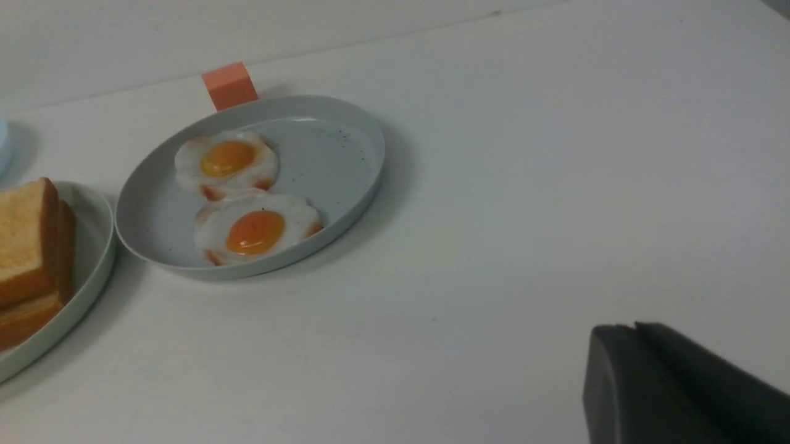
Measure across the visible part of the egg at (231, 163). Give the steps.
True size ≈ 7.4 cm
Endpoints: (175, 175), (275, 154)
Size in the image = sqrt((275 - 175)^2 + (175 - 154)^2) = 102 px
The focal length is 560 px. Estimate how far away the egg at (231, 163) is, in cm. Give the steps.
Distance from the camera = focal length * true size / size in the image = 560 * 7.4 / 102 = 40.6 cm
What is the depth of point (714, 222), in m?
0.314
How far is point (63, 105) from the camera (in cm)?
54.4
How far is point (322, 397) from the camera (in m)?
0.274
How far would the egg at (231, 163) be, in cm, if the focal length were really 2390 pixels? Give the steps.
Distance from the camera = focal length * true size / size in the image = 2390 * 7.4 / 102 = 173.4 cm
